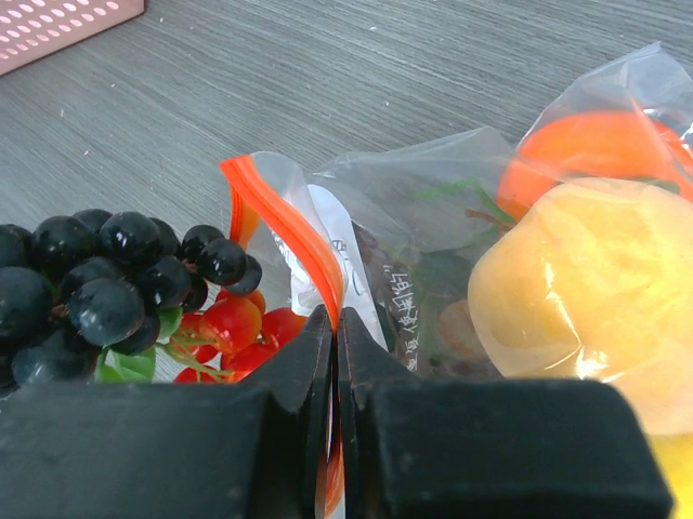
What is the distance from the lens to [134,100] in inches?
14.38

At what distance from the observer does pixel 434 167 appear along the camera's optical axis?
26.1 centimetres

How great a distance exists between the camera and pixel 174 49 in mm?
350

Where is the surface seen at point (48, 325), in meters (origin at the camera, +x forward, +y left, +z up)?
(0.110, 0.076, -0.016)

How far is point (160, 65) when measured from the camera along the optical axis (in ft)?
1.164

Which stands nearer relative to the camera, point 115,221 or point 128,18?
point 115,221

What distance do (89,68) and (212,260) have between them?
13.84 inches

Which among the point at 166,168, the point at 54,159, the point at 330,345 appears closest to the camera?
the point at 330,345

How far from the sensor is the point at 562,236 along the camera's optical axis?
5.52 inches

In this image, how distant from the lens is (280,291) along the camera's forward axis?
0.984 feet

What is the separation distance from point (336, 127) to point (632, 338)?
22.1 centimetres

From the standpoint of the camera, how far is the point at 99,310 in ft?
0.357

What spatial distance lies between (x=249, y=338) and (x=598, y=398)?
140 millimetres

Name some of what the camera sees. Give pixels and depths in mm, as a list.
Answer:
- lemon (563, 281): 133 mm
- orange zip strip (288, 222): 142 mm

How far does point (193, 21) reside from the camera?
1.126 ft

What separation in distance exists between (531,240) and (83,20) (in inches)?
16.31

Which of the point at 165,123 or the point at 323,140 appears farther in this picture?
the point at 165,123

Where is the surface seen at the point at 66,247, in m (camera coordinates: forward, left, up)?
(0.127, 0.083, 0.005)
